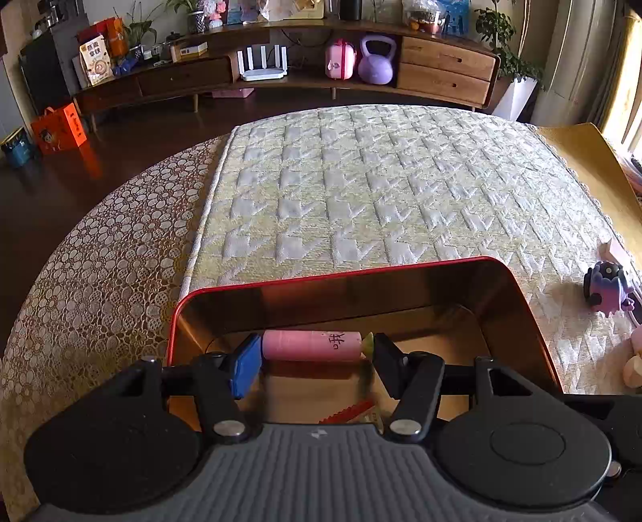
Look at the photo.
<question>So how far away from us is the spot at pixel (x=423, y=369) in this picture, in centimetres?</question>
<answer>8.7 cm.</answer>
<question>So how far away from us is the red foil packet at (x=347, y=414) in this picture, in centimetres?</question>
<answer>15.1 cm.</answer>
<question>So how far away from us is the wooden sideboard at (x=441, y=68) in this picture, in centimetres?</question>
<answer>114.6 cm.</answer>
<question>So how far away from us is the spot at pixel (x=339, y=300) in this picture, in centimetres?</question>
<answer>16.3 cm.</answer>
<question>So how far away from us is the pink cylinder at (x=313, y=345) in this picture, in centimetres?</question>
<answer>14.6 cm.</answer>
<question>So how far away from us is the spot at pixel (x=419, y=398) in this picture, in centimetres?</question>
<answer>7.1 cm.</answer>
